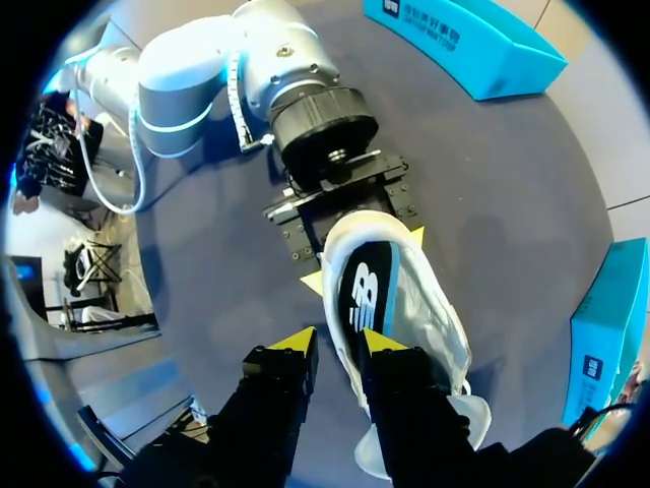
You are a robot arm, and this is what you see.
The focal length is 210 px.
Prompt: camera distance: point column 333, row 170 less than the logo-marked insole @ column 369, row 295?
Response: no

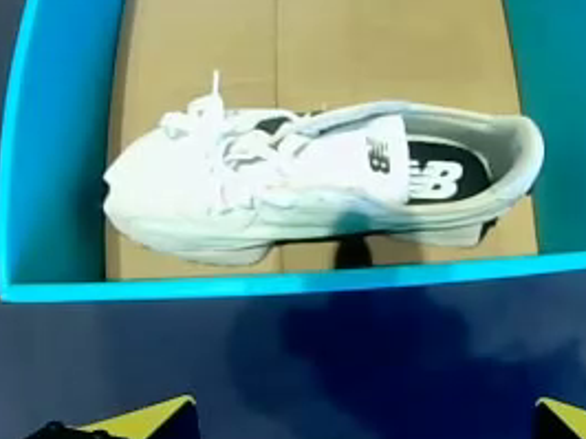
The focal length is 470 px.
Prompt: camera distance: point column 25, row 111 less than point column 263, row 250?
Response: yes

